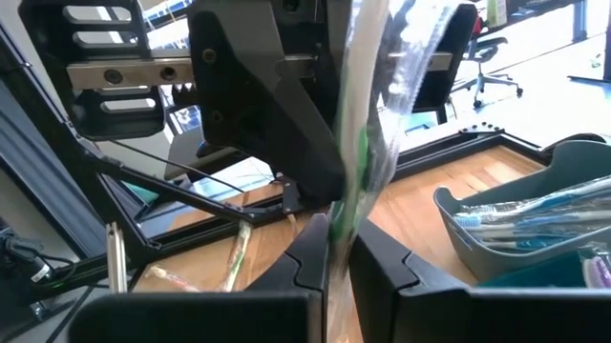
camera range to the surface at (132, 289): 0.547 m
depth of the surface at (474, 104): 3.044 m
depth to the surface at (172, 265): 0.576 m
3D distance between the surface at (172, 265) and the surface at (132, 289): 0.075 m
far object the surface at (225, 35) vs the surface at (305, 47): The surface at (305, 47)
